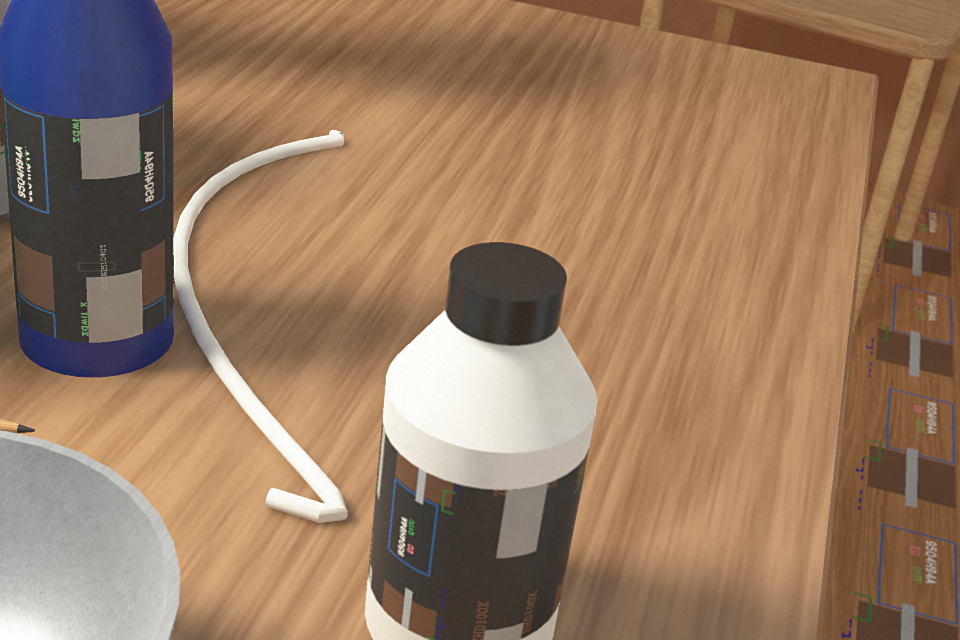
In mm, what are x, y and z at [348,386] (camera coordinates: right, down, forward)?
(-48, 24, 511)

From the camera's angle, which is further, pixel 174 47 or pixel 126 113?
pixel 174 47

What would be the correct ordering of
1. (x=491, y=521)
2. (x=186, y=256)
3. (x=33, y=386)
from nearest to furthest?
(x=491, y=521), (x=33, y=386), (x=186, y=256)

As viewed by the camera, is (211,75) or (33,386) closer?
(33,386)

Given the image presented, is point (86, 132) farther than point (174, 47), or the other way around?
point (174, 47)

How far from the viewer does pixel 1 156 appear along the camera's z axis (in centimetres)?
56.5

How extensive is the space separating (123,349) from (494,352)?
19.5 centimetres

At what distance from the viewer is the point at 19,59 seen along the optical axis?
1.442 ft

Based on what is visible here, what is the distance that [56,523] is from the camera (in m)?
0.382

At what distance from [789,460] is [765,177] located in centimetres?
24.1

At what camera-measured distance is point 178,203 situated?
615 millimetres

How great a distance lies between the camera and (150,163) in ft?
1.534

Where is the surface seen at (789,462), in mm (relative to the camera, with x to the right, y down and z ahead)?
(111, 51, 502)

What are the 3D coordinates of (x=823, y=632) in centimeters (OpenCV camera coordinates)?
(37.1, 33.7, 150.9)

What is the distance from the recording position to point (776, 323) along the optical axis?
0.585 metres

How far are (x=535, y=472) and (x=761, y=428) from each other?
18.5 centimetres

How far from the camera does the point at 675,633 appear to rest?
16.56 inches

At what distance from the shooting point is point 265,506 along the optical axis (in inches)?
17.68

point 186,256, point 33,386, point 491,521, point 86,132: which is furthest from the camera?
point 186,256

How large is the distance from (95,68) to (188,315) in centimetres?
12.1

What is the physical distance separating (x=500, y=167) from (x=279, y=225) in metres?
0.127

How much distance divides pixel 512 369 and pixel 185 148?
0.357 meters

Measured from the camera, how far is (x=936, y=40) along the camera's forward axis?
5.930ft
